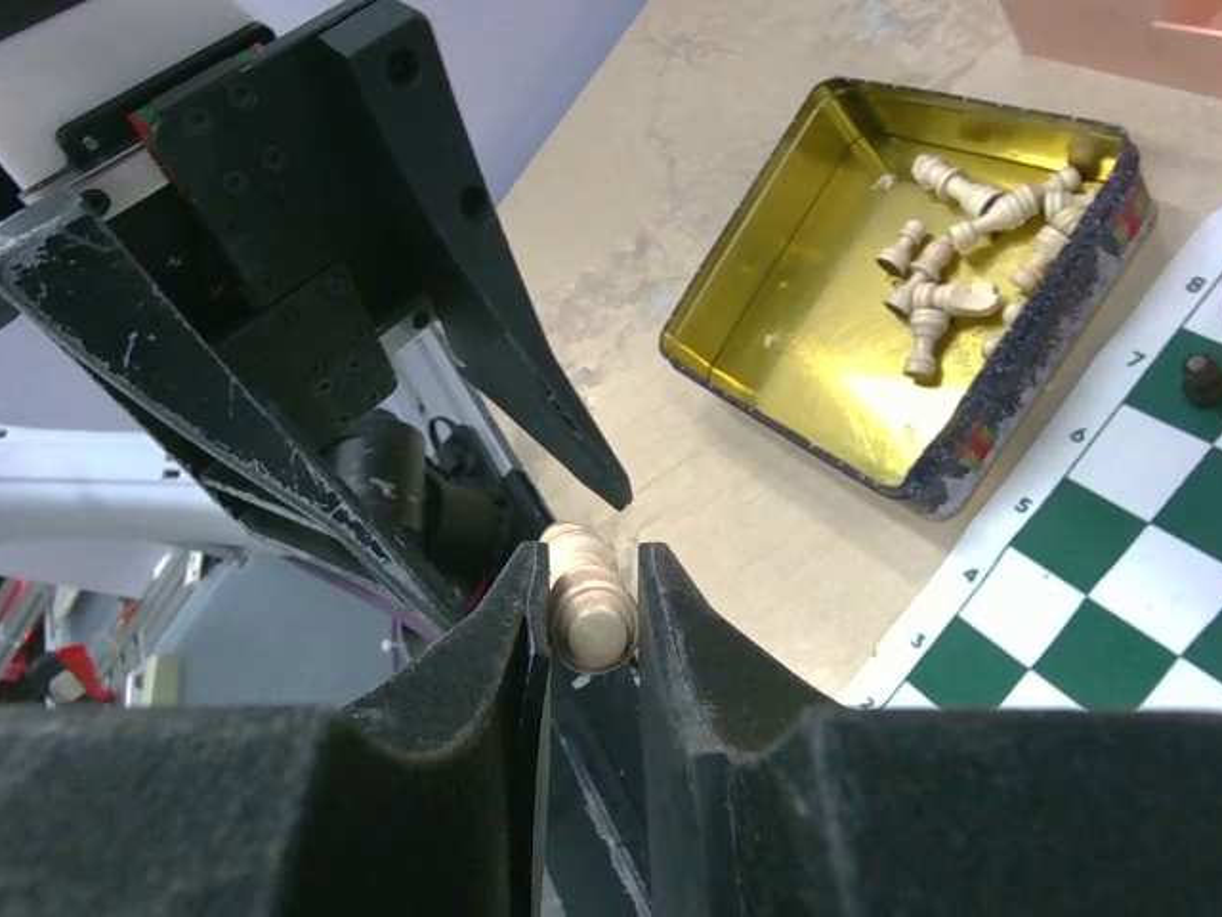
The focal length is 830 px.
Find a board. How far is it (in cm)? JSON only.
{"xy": [1165, 577], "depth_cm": 31.1}
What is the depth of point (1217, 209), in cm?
33.7
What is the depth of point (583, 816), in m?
0.45
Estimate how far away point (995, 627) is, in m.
0.35
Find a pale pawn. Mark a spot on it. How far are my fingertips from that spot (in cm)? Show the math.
Where the fingertips would meet: at (596, 557), depth ≈ 15.0 cm
Pale pawn: at (930, 323), depth ≈ 38.5 cm
Forward = object depth - fingertip depth = 38.5 - 15.0 = 23.5 cm
Right of the fingertips ≈ 15.3 cm
Down from the fingertips ≈ -8.4 cm
Total distance = √(forward² + right² + down²) = √(23.5² + 15.3² + (-8.4)²) = 29.3 cm
